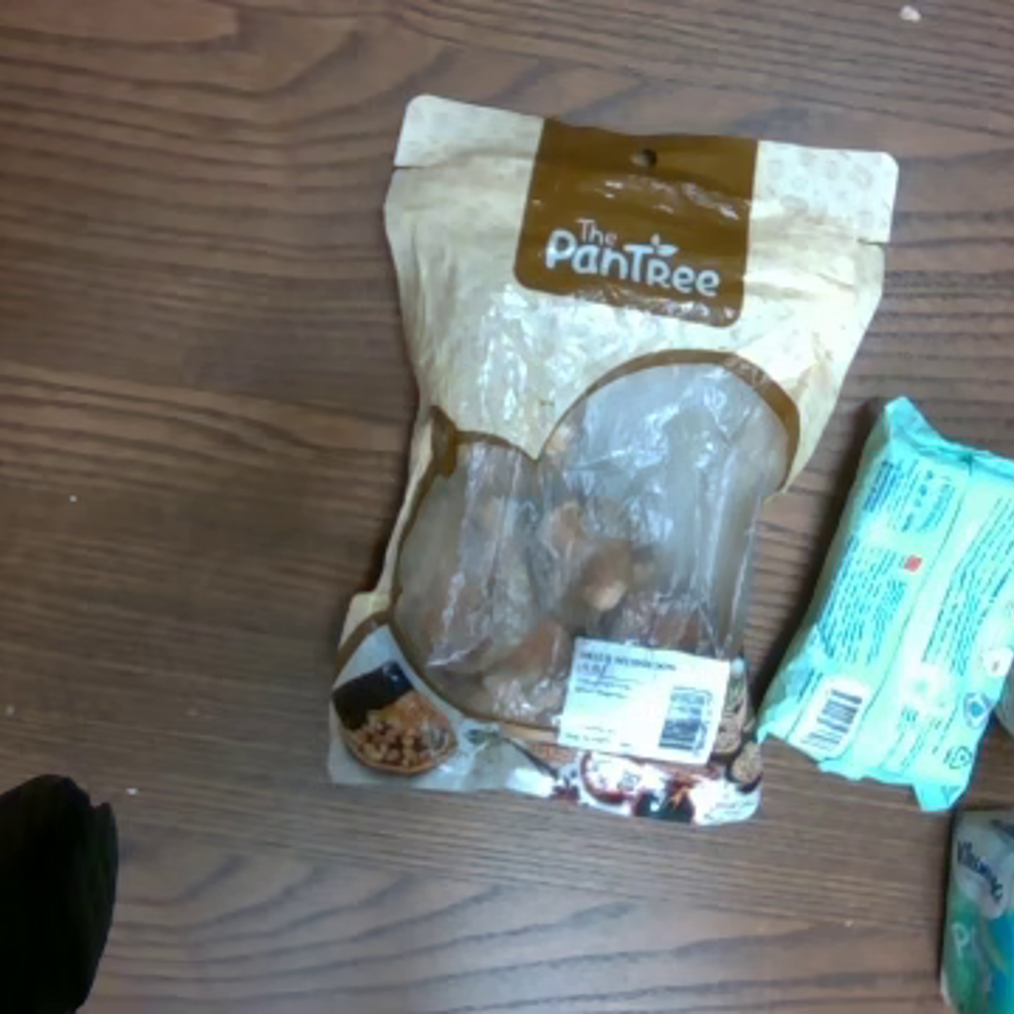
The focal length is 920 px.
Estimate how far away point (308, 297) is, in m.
0.301
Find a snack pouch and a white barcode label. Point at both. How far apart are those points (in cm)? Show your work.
Snack pouch: at (640, 271), depth ≈ 27.5 cm
White barcode label: at (646, 694), depth ≈ 28.4 cm
Difference across the image ≈ 12.9 cm
Depth difference = 28.4 - 27.5 = 0.9 cm
Total distance = √(difference across the image² + depth difference²) = √(12.9² + 0.9²) = 12.9 cm
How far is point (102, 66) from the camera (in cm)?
29.0
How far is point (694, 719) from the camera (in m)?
0.287
